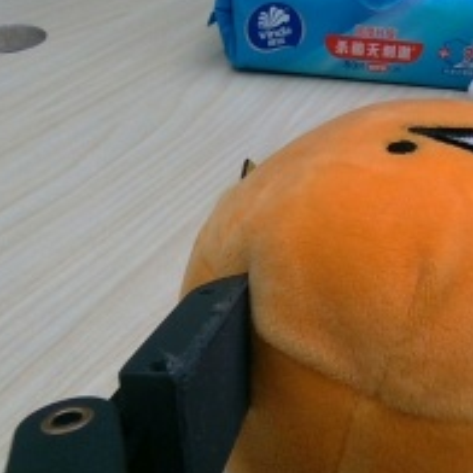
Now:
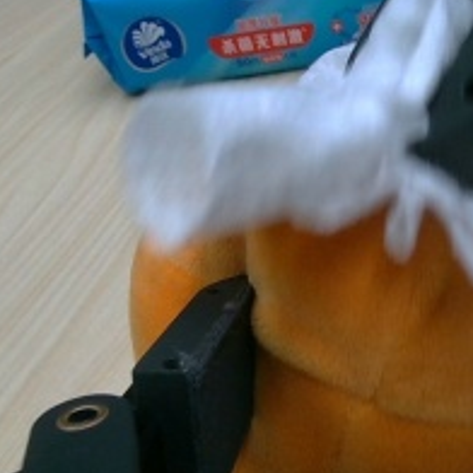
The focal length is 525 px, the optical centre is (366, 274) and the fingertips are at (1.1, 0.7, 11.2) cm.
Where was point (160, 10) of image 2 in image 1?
[291, 0]
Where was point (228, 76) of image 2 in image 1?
[331, 74]
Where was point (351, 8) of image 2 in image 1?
[462, 40]
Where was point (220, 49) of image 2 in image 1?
[334, 47]
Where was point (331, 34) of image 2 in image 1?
[437, 59]
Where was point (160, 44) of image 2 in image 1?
[281, 30]
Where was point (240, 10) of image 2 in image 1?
[362, 17]
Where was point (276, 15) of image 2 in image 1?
[392, 29]
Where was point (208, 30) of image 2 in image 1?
[329, 27]
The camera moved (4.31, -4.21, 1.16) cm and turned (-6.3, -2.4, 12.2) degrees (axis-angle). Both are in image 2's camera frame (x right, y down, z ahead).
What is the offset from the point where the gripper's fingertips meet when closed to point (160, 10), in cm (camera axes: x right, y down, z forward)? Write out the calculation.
Match in image 1: (291, 0)
Lens distortion: small
With the camera's turn undone = (291, 0) rotated by (6.3, 2.4, -12.2) degrees = (243, -54)
Disparity in x = 243 - 160 = 83 px
Pixels from centre = 243 - 366 = -123 px
Depth = (focal length * move right - pixels from centre * move ahead) / disparity = (525 * 4.31 - (-123) * 1.16) / 83 = (2262.75 - (-142.68)) / 83 = 2405.43 / 83 = 29.0 cm
Right of the camera: about -11.5 cm
Down from the camera: about -14.8 cm
From the fingertips = (right, down, depth) - fingertips = (-11.5, -14.8, 29.0) - (1.1, 0.7, 11.2) = (-12.6, -15.5, 17.8) cm
Would the fingertips close on that exact spot? no
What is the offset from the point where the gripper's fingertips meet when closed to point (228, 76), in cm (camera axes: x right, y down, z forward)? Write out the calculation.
Match in image 1: (331, 74)
Lens distortion: small
With the camera's turn undone = (331, 74) rotated by (6.3, 2.4, -12.2) degrees = (302, 16)
Disparity in x = 302 - 228 = 74 px
Pixels from centre = 302 - 366 = -64 px
Depth = (focal length * move right - pixels from centre * move ahead) / disparity = (525 * 4.31 - (-64) * 1.16) / 74 = (2262.75 - (-74.24)) / 74 = 2336.99 / 74 = 31.6 cm
Right of the camera: about -8.4 cm
Down from the camera: about -12.0 cm
From the fingertips = (right, down, depth) - fingertips = (-8.4, -12.0, 31.6) - (1.1, 0.7, 11.2) = (-9.5, -12.7, 20.4) cm
Would the fingertips close on that exact spot? no
